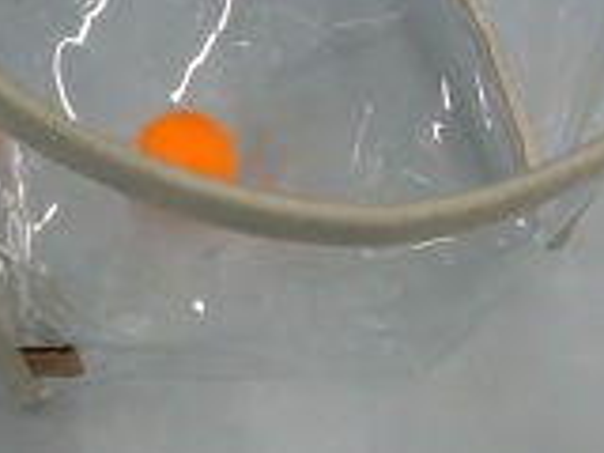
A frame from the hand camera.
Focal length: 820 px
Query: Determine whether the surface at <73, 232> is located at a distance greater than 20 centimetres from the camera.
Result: yes
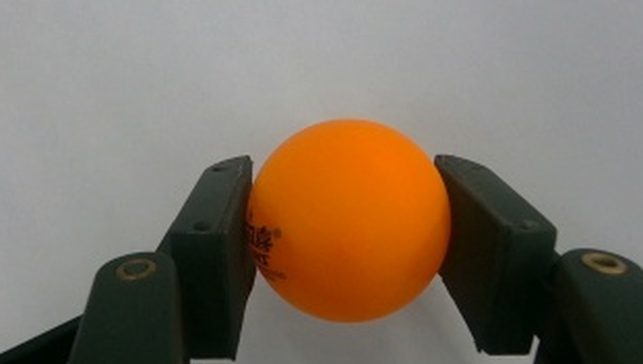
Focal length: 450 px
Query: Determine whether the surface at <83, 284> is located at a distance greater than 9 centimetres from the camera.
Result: yes
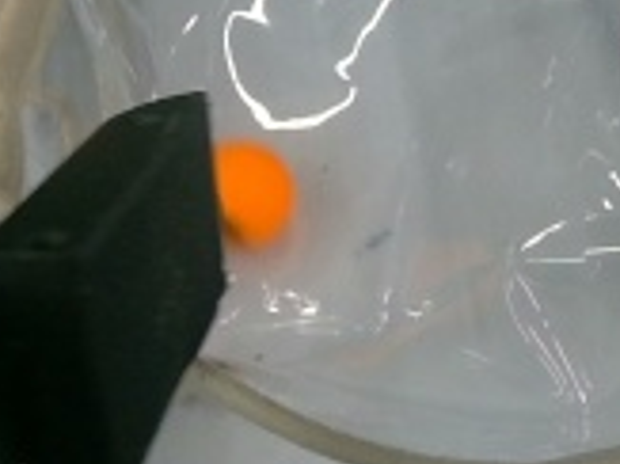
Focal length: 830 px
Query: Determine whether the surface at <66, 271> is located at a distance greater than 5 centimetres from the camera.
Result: yes
